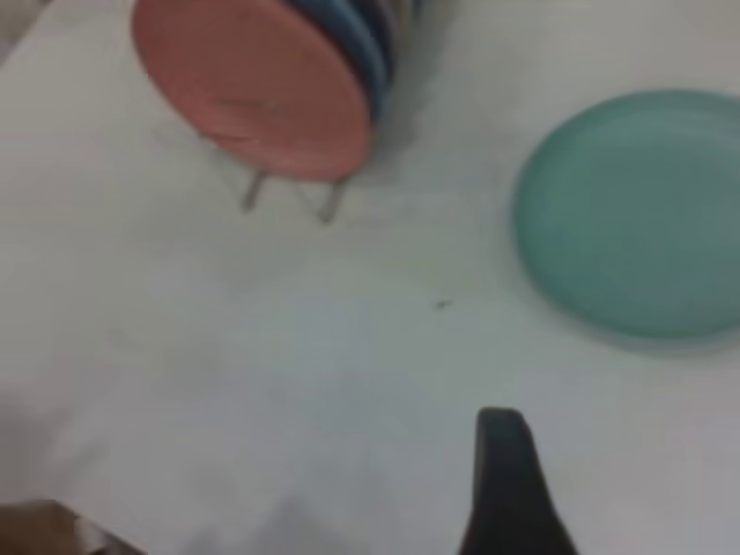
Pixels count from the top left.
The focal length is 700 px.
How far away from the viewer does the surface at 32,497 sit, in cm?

55.8

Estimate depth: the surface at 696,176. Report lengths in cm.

50.0

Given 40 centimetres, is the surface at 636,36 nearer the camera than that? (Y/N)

N.

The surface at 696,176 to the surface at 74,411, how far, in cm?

51.5

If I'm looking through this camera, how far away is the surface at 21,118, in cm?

83.0

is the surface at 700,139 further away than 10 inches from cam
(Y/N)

Y.

